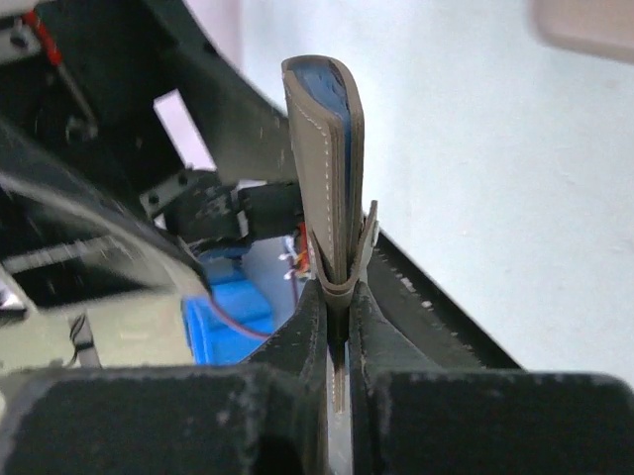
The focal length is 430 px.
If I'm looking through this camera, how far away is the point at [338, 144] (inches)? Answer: 3.8in.
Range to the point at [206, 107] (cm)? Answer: 20.4cm.
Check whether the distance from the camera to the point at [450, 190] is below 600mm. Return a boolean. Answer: True
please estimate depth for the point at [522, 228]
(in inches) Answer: 9.0in.
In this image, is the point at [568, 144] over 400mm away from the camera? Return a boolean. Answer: False
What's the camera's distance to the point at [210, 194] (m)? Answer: 0.440m.
